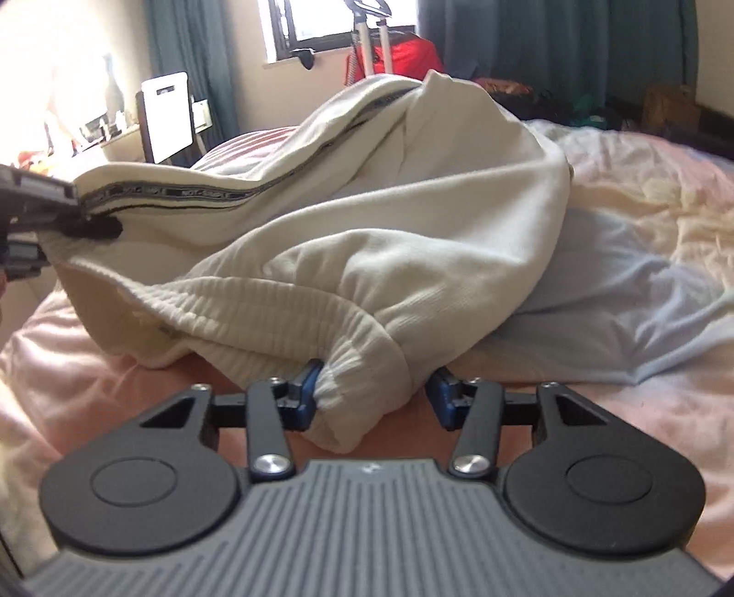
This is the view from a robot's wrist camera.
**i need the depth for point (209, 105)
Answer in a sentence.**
Point (209, 105) is at a depth of 158.5 cm.

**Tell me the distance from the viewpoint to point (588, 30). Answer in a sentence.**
Point (588, 30) is at a depth of 102.2 cm.

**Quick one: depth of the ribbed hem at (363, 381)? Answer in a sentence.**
From the viewpoint of this photo, the ribbed hem at (363, 381) is 11.8 cm away.

